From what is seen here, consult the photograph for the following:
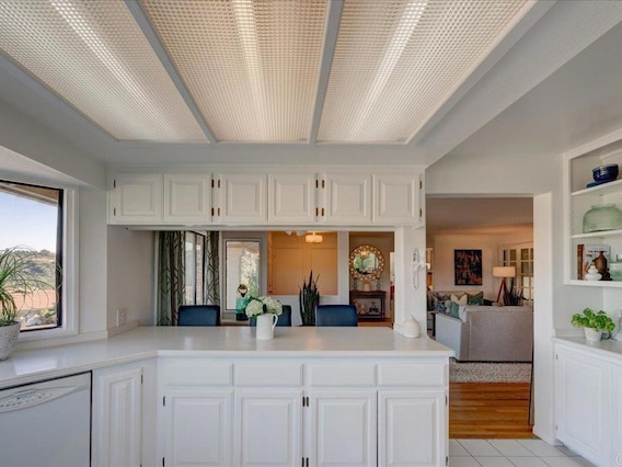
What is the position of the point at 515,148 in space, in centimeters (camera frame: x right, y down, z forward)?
(161, -67, 305)

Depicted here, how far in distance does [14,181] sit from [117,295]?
108cm

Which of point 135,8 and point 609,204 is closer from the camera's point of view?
point 135,8

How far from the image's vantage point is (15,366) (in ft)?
7.23

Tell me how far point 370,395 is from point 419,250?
1207mm

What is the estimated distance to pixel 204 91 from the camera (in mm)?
1816

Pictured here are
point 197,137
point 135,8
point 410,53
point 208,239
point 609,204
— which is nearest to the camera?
point 135,8

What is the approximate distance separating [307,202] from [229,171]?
631 mm

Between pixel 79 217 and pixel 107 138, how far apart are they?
2.65 feet

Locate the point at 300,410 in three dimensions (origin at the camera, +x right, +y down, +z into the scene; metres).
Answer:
(-0.07, 1.14, 2.55)

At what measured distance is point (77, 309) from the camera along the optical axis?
114 inches

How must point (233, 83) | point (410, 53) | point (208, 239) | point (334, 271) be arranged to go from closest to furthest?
1. point (410, 53)
2. point (233, 83)
3. point (208, 239)
4. point (334, 271)

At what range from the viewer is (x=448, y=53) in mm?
1458

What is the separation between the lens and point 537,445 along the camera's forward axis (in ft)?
10.5

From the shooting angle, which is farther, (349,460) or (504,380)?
(504,380)

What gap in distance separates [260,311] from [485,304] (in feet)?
21.9

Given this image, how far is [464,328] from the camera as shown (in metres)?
5.61

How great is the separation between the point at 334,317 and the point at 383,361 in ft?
4.14

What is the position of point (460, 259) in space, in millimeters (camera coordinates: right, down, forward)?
(4117, 708, 10731)

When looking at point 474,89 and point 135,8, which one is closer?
point 135,8

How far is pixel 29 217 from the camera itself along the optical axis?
2709mm

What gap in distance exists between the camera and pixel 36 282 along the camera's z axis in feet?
8.93

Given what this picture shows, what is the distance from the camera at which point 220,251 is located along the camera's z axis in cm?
822
